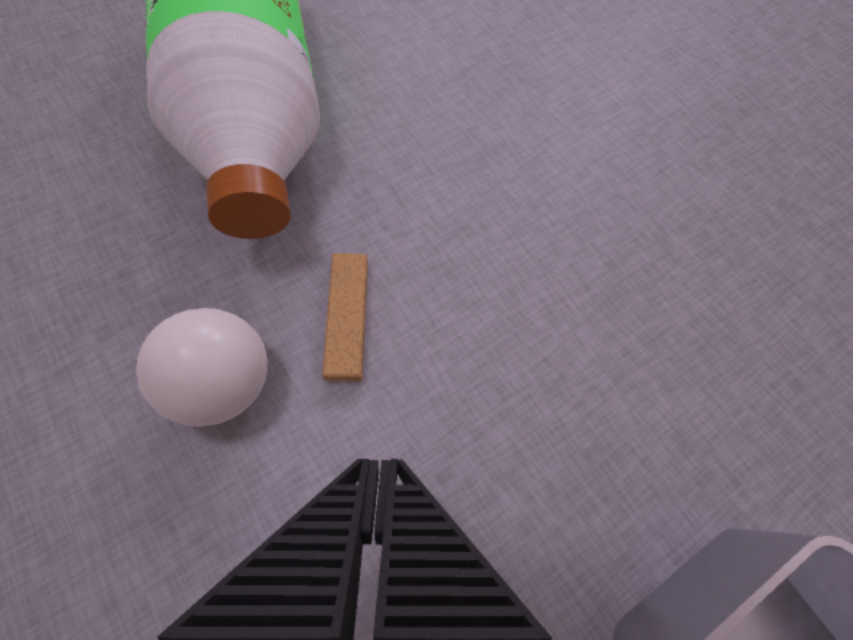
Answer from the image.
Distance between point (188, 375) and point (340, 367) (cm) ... 5.5
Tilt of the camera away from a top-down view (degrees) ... 22
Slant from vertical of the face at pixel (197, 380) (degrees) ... 56
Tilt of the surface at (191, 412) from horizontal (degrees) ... 64
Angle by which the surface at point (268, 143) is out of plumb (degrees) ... 35
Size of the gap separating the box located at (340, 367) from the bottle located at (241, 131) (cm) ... 2.3
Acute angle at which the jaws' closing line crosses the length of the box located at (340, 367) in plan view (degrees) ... 89
